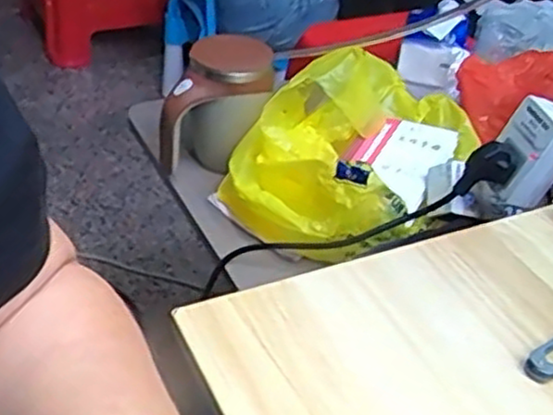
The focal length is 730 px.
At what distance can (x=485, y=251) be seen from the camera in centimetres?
47.9

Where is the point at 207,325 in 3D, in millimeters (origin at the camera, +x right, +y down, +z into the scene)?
(-39, 66, 412)

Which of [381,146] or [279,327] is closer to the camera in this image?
[279,327]

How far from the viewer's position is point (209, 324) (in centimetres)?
41.2

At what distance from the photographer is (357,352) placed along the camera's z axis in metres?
0.404

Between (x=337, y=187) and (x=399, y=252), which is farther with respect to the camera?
(x=337, y=187)

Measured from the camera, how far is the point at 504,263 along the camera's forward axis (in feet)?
1.548

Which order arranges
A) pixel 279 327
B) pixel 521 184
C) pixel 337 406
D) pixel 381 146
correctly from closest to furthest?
1. pixel 337 406
2. pixel 279 327
3. pixel 521 184
4. pixel 381 146

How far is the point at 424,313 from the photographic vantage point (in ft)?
1.415

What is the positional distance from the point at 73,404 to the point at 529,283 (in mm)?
319

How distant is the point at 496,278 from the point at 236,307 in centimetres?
16.7

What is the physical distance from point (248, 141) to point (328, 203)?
11.3 cm

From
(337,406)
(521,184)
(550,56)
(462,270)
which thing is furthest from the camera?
(550,56)

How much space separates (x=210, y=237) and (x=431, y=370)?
387mm

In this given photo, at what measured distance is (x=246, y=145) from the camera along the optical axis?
2.405 feet

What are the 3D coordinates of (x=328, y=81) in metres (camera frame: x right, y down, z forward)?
(0.052, -0.128, 0.739)

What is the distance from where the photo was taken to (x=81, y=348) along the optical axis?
0.253 meters

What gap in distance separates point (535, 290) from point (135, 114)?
59.2cm

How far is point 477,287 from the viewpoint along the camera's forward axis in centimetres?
45.2

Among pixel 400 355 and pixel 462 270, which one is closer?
pixel 400 355

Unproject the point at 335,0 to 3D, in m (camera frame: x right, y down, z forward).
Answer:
(0.139, -0.484, 1.710)

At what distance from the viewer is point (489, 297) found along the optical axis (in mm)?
446
